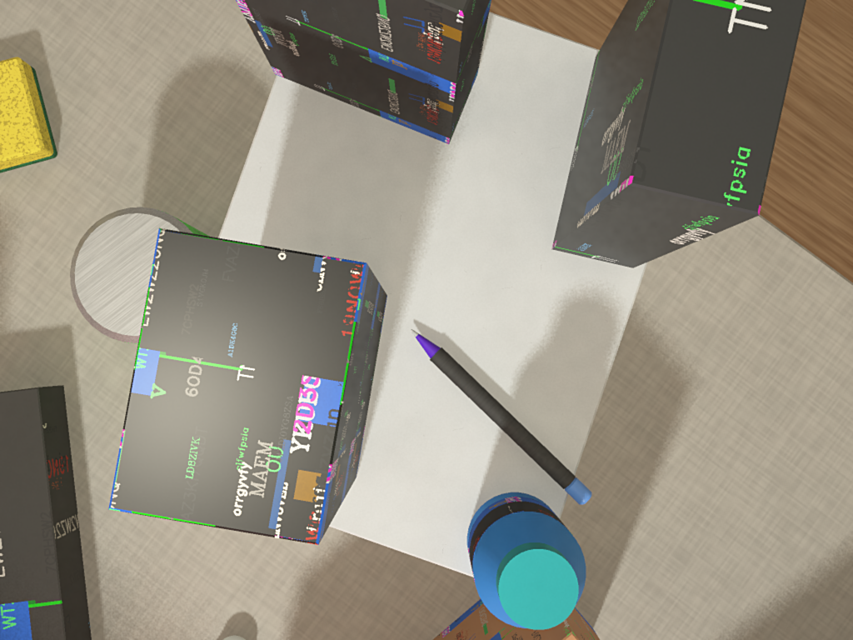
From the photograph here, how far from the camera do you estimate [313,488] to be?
29.1cm

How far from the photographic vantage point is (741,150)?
28.4 cm

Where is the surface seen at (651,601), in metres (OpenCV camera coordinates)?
(0.145, 0.181, 0.617)

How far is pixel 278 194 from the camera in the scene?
1.504ft

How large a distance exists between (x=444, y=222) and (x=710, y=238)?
0.244 m

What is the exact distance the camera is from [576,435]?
0.454m

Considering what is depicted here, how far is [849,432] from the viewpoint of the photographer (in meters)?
0.621

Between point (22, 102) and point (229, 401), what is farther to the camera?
point (22, 102)

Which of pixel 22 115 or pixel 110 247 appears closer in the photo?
pixel 110 247

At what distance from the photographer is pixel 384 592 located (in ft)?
2.024

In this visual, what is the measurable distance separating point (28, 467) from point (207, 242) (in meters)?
0.351

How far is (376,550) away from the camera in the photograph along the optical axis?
2.027 ft

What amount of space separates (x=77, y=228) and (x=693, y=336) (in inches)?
16.07

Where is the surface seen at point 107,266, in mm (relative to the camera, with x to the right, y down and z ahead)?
(-171, -29, 514)

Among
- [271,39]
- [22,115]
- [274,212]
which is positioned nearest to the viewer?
[271,39]

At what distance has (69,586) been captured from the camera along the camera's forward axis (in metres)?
0.590

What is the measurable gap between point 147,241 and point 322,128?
0.409 ft
